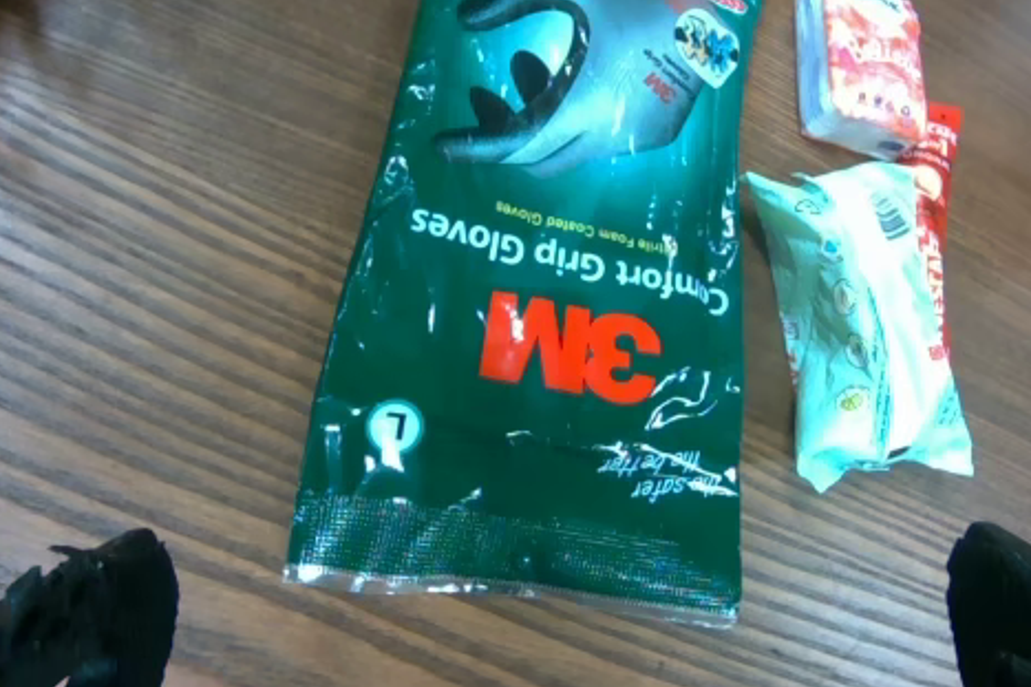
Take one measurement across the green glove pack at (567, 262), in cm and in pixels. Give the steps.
Real size ≈ 13.3 cm
Opposite edges: (353, 252), (739, 270)
Apparent size = √((739 - 353)² + (270 - 252)²) = 386 px
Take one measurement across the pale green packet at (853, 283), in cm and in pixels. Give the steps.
Real size ≈ 11.2 cm
Opposite edges: (834, 174), (887, 469)
Apparent size = √((887 - 834)² + (469 - 174)²) = 300 px
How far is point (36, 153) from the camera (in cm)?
20.0
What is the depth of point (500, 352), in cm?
22.1
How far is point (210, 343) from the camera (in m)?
0.205
